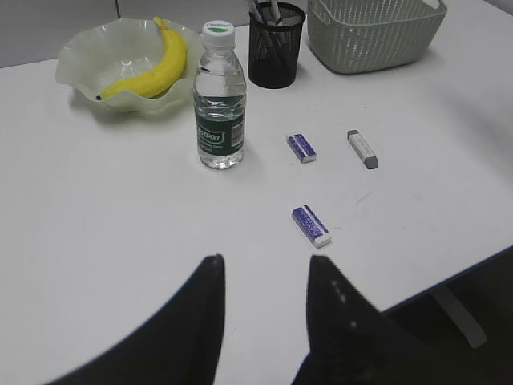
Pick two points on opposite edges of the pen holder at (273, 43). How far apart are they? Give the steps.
Real size ≈ 7.3 cm
Edges: (249, 44), (299, 46)
Size in the image = √((299 − 249)² + (46 − 44)²) = 50 px
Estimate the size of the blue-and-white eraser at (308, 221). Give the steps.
Real size ≈ 5.0 cm
Edges: (298, 208), (326, 244)
Size in the image = √((326 − 298)² + (244 − 208)²) = 46 px
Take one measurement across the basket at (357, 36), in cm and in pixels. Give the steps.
Real size ≈ 19.7 cm
Edges: (309, 36), (433, 36)
Size in the image = 433 − 309 = 124 px
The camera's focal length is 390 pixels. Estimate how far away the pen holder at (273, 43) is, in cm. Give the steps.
Distance from the camera = focal length × real size / size in the image = 390 × 7.3 / 50 = 56.9 cm
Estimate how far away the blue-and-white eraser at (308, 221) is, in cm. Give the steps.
Distance from the camera = focal length × real size / size in the image = 390 × 5.0 / 46 = 42.4 cm
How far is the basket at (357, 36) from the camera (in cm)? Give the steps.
Distance from the camera = focal length × real size / size in the image = 390 × 19.7 / 124 = 62.0 cm
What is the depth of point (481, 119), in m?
0.585
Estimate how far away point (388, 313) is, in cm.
37.7
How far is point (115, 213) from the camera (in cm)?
43.4
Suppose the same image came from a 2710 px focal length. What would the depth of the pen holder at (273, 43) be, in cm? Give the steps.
Distance from the camera = focal length × real size / size in the image = 2710 × 7.3 / 50 = 395.7 cm
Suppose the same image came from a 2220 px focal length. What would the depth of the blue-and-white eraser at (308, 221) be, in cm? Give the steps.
Distance from the camera = focal length × real size / size in the image = 2220 × 5.0 / 46 = 241.3 cm
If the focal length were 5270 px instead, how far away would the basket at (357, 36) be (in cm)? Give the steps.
Distance from the camera = focal length × real size / size in the image = 5270 × 19.7 / 124 = 837.2 cm
